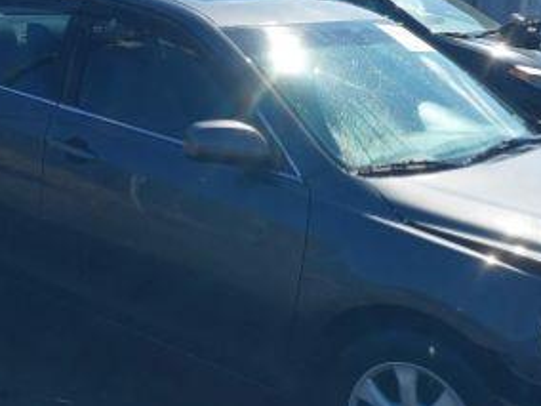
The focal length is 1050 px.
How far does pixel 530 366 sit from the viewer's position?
3092 mm

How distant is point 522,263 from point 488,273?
11 centimetres

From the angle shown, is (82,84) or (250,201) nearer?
(250,201)

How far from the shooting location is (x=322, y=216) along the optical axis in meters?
3.56

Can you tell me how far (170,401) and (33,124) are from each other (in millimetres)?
1293

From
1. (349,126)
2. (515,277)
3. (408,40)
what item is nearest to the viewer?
(515,277)

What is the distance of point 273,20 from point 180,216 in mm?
1031

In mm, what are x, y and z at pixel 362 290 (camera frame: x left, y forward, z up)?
(-302, 3414, -286)

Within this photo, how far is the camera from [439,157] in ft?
13.1

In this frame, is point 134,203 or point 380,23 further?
point 380,23

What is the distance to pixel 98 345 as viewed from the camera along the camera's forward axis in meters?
4.55

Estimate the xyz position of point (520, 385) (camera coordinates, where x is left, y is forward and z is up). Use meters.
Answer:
(-0.75, 3.11, -0.55)

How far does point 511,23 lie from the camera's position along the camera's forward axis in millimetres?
10455

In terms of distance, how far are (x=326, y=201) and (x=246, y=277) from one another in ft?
1.36

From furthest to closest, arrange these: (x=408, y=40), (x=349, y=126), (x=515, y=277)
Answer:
(x=408, y=40) → (x=349, y=126) → (x=515, y=277)

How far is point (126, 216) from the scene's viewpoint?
4.07m

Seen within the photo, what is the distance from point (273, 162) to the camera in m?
3.72

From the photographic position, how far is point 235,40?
4102mm

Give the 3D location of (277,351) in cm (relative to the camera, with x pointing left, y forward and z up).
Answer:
(-2, 369, -52)

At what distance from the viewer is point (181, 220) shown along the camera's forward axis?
389 cm

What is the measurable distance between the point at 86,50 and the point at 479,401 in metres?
2.28

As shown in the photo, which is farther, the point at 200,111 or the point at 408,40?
the point at 408,40

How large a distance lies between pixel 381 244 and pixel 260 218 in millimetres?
492
